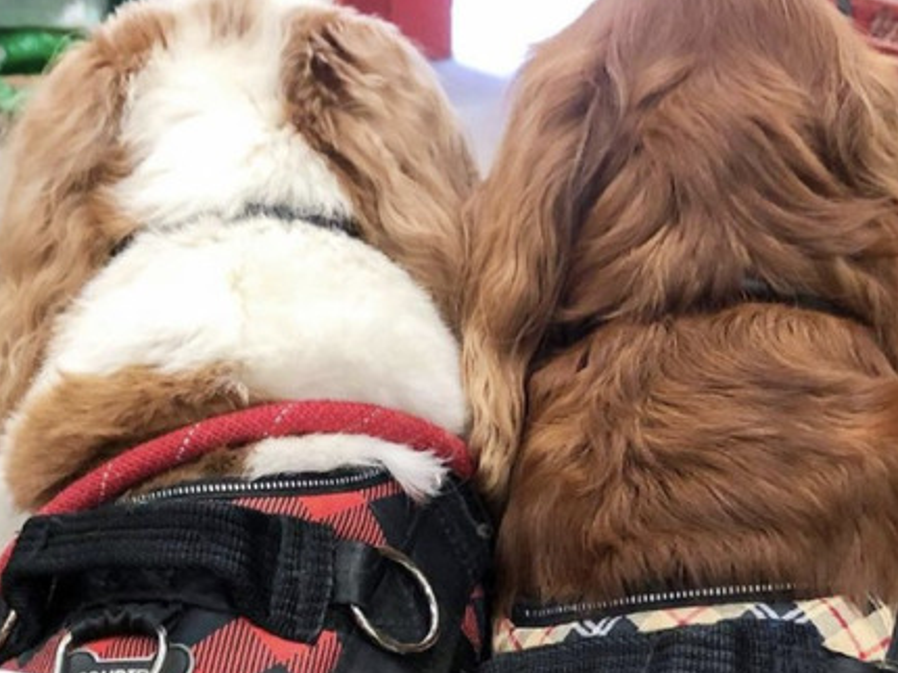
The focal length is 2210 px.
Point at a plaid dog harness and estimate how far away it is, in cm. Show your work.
Pixel: (251, 628)
Edges: (17, 653), (481, 607)
Apparent span = sqrt((481 - 17)^2 + (653 - 607)^2) = 466 px
True span ≈ 17.3 cm
Depth = focal length * true span / apparent span = 2210 * 17.3 / 466 = 82.0 cm
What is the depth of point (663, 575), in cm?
85.6
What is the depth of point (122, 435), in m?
0.89
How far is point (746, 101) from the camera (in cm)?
95.6
